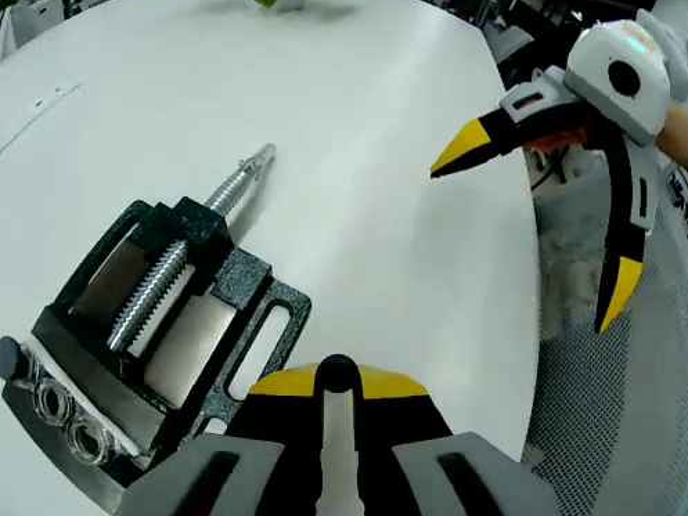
- Which has the larger depth value, the spot at pixel (537,198) or the spot at pixel (162,201)?
- The spot at pixel (537,198).
- Which has the larger depth value, the spot at pixel (276,154) or the spot at pixel (478,419)?
- The spot at pixel (276,154).
- Which has the larger depth value, the spot at pixel (474,271) or the spot at pixel (112,238)?
- The spot at pixel (474,271).
- In this picture, how far from the camera is the spot at pixel (220,396)?
- About 12.1 cm.
